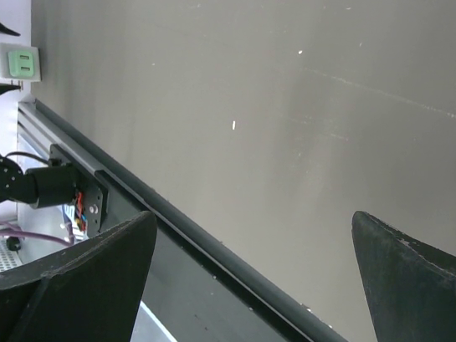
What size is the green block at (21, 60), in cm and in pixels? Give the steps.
True size ≈ 4.4 cm
Edge pixels: (21, 50), (21, 78)
Size in pixels = 78 - 50 = 28 px
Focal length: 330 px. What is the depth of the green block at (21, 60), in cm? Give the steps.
Distance = focal length × true size / size in pixels = 330 × 4.4 / 28 = 51.9 cm
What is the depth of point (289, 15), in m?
0.251
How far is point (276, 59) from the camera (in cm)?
26.3
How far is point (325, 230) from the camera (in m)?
0.253
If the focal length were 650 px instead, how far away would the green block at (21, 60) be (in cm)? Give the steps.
Distance = focal length × true size / size in pixels = 650 × 4.4 / 28 = 102.1 cm
